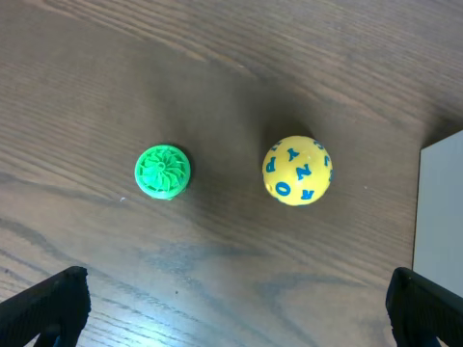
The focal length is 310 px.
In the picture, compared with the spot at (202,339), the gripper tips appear higher.
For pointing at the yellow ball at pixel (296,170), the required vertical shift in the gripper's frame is down.
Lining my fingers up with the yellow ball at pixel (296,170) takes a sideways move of 5.4 centimetres right.
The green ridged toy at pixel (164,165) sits 21.3 centimetres from the gripper's fingertips.
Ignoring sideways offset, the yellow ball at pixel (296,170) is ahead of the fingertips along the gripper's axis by 17.1 centimetres.
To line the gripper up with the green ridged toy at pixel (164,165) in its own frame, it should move 6.5 centimetres left and 5.0 centimetres down.
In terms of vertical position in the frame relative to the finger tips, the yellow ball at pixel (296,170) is further up.
